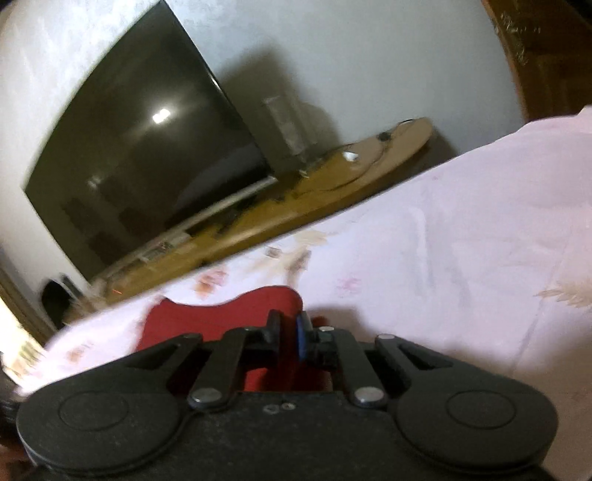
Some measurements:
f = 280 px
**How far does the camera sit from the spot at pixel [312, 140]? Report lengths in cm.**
85.2 centimetres.

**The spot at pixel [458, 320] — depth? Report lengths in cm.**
About 14.6 centimetres from the camera.

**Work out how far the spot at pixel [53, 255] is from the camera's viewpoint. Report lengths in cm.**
146.6 centimetres from the camera.

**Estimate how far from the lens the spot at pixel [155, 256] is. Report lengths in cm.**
Looks like 100.1 centimetres.

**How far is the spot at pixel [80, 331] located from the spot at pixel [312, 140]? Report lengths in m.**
0.896 metres

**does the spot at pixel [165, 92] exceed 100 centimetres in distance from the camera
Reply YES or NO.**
NO

